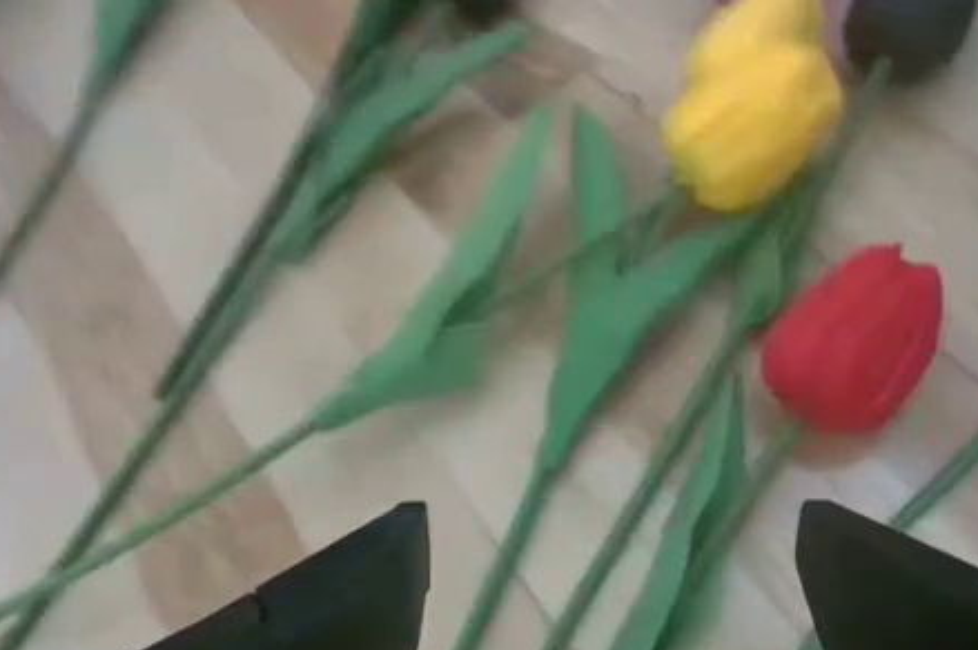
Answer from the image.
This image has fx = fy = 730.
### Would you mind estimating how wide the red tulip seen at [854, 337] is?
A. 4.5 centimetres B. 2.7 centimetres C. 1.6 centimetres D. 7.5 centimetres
A. 4.5 centimetres

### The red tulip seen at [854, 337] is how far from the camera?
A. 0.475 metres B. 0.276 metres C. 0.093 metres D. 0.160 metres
D. 0.160 metres

